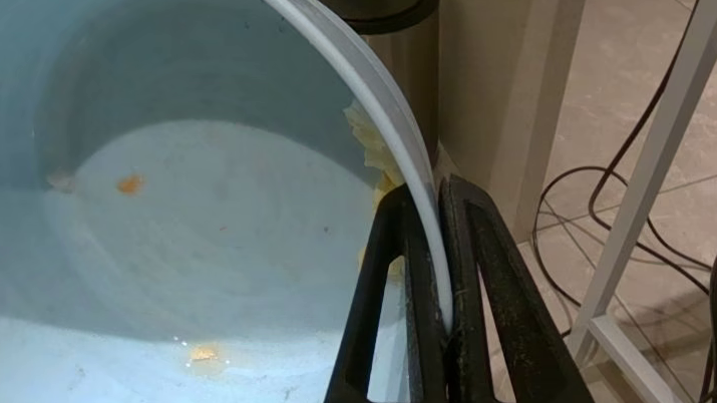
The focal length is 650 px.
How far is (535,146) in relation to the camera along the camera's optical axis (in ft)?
2.804

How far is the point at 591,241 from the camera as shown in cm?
98.6

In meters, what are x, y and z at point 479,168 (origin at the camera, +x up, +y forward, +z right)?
(0.051, 1.015, 0.192)

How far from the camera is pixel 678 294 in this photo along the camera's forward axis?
910 mm

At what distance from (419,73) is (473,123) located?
118mm

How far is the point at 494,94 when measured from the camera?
0.895 m

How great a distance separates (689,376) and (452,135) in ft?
1.652

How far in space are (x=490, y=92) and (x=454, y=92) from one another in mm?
123

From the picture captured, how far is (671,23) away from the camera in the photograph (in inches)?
56.00

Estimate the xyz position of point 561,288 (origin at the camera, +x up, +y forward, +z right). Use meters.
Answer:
(-0.126, 0.928, 0.296)

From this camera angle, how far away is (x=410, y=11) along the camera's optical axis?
2.894ft

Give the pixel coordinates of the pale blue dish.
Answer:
[68,213]

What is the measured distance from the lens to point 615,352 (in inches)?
27.14

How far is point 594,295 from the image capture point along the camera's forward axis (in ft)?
2.219
